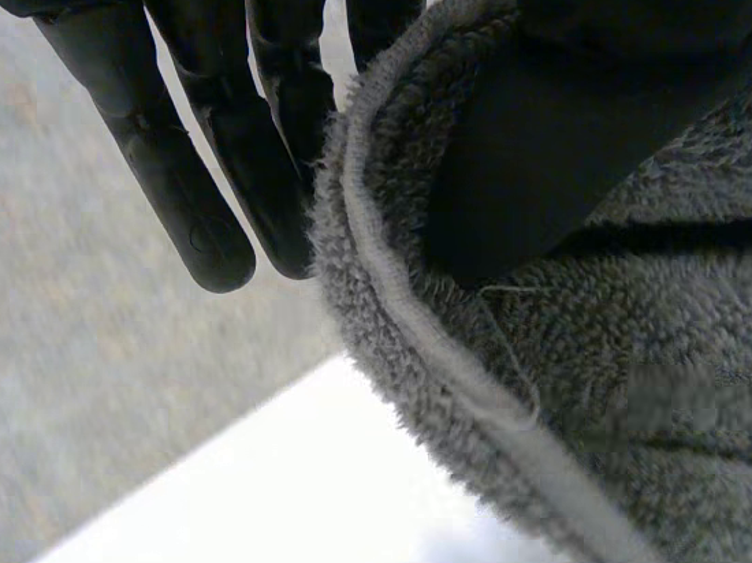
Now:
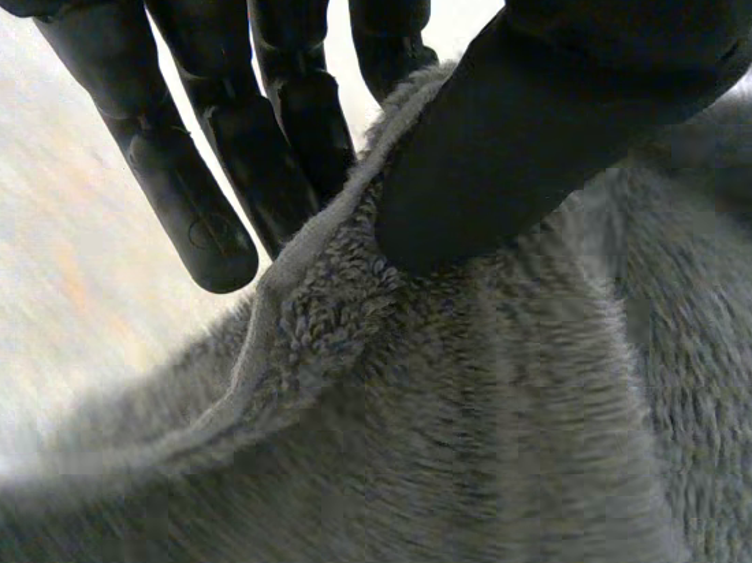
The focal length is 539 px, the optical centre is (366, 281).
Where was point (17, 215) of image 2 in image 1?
out of view
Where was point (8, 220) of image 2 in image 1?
out of view
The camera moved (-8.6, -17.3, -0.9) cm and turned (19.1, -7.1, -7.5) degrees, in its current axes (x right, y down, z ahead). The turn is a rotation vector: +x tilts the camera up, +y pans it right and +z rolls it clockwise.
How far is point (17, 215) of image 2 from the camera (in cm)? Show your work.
Same point in image 1: out of view, so can't triangulate
Depth ~ 65.4 cm
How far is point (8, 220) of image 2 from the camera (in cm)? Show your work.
Same point in image 1: out of view, so can't triangulate
Depth ~ 65.1 cm
